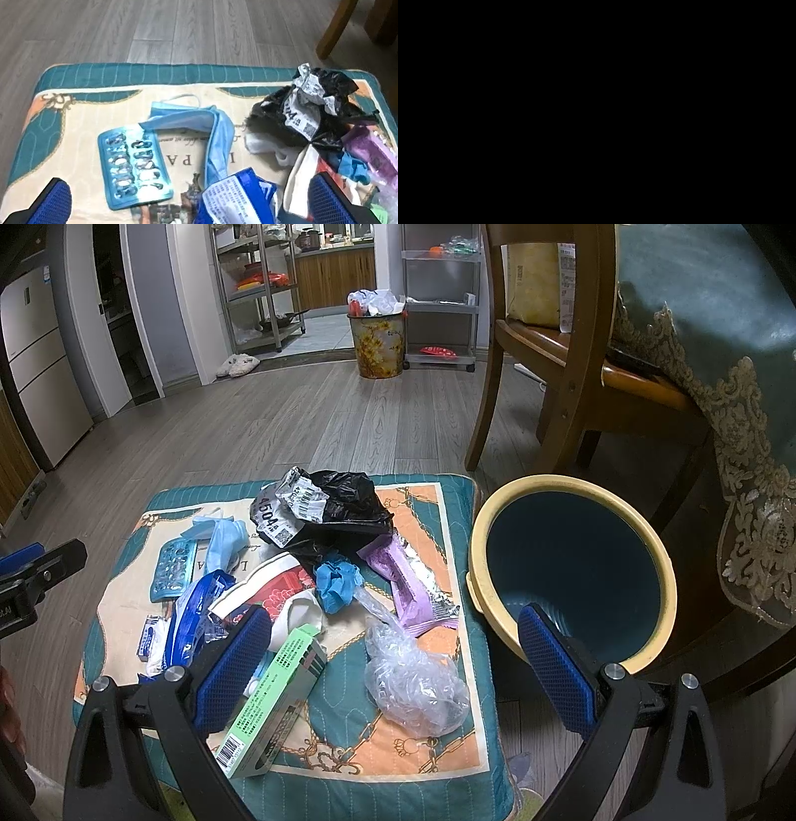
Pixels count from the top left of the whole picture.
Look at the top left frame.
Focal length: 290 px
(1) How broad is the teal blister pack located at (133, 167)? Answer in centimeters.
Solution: About 6.8 centimeters
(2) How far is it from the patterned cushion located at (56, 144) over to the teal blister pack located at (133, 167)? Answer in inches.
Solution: About 4.0 inches
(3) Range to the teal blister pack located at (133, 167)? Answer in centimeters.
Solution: About 30.0 centimeters
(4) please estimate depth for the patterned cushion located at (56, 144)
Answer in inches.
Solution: About 12.5 inches
